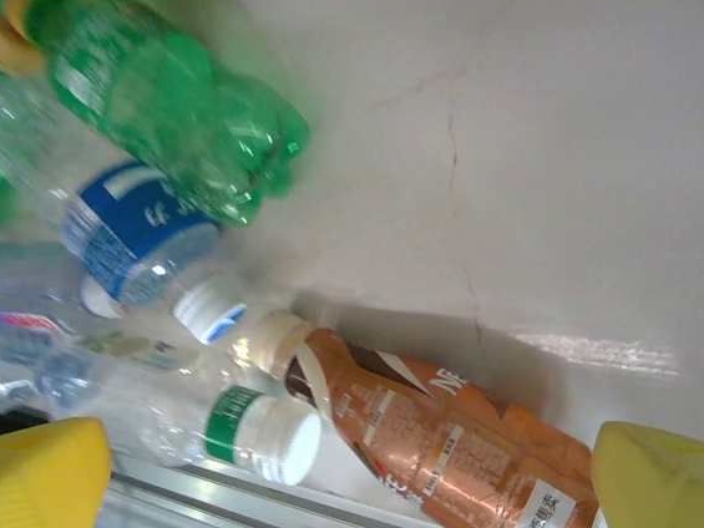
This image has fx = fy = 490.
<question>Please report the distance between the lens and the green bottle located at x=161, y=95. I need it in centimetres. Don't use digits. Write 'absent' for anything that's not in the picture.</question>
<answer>Twenty centimetres.</answer>
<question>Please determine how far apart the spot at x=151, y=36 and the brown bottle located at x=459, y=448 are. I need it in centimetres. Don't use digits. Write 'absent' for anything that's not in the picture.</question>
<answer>Twenty-one centimetres.</answer>
